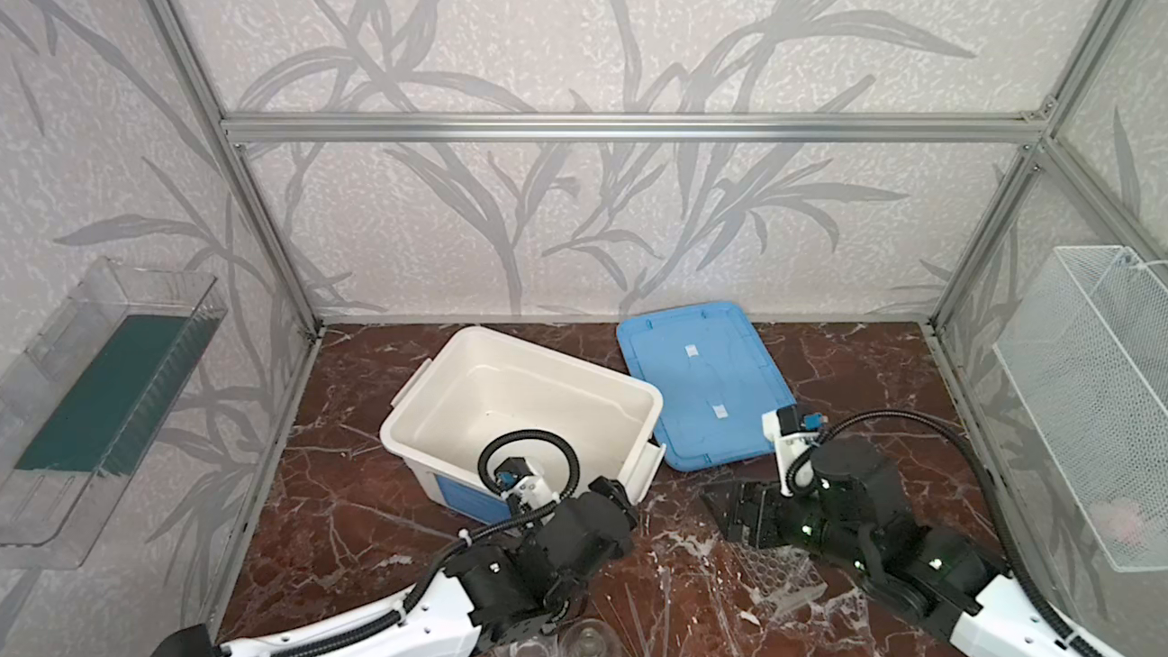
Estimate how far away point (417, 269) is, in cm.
119.3
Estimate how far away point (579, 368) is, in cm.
93.8
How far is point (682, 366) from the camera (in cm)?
116.9
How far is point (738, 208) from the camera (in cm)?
110.8
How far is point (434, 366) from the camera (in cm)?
95.0
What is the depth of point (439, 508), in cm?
98.6
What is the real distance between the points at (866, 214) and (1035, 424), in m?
0.45
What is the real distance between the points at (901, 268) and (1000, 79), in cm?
34.9
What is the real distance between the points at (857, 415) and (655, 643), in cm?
41.0
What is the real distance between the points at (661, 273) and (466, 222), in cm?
35.7
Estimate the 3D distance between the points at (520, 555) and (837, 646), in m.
0.50
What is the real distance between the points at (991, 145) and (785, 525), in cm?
74.2
